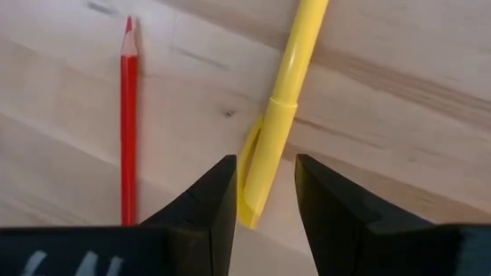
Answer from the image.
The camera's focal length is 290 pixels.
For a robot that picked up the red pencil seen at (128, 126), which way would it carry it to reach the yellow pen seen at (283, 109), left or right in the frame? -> Right.
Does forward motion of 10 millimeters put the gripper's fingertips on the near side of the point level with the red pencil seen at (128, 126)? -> Yes.
